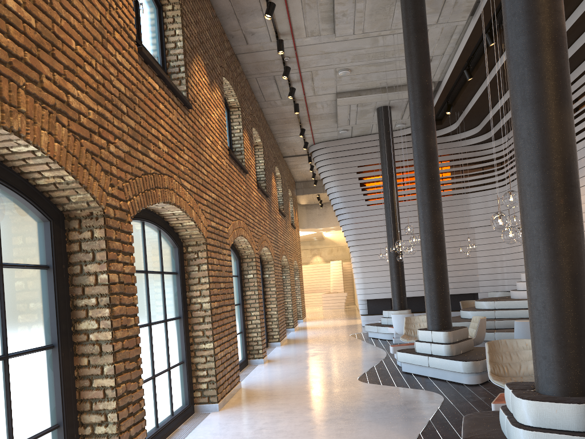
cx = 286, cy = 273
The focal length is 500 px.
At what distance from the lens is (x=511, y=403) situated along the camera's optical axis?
11.4 feet

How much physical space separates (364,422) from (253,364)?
503 cm

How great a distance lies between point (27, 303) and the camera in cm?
336

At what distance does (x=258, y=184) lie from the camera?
37.0 feet

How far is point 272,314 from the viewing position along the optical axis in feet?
43.2

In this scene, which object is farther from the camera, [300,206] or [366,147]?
[300,206]

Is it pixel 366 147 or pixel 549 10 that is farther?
pixel 366 147

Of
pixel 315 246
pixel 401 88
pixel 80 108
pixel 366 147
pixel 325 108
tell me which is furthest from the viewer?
pixel 315 246

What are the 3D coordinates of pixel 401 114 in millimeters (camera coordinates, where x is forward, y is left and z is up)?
(13856, -3171, 4383)

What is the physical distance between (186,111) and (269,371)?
4996mm

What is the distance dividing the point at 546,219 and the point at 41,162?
3.25 metres

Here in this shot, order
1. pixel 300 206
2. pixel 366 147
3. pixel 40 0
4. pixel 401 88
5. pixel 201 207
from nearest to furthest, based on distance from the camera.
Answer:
1. pixel 40 0
2. pixel 201 207
3. pixel 401 88
4. pixel 366 147
5. pixel 300 206

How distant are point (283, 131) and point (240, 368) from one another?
8200mm

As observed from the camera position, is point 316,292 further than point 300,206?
Yes

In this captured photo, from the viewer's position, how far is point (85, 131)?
357 centimetres

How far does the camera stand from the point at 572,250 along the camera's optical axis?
3.25 metres

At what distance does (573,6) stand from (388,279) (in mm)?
9327

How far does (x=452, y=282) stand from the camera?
611 inches

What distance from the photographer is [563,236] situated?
128 inches

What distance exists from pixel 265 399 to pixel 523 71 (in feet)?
16.8

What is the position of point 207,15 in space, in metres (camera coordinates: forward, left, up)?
(7.70, 1.21, 3.95)

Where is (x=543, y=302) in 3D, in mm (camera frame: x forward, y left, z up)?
(3320, -1694, -189)

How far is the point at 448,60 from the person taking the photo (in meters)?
10.9
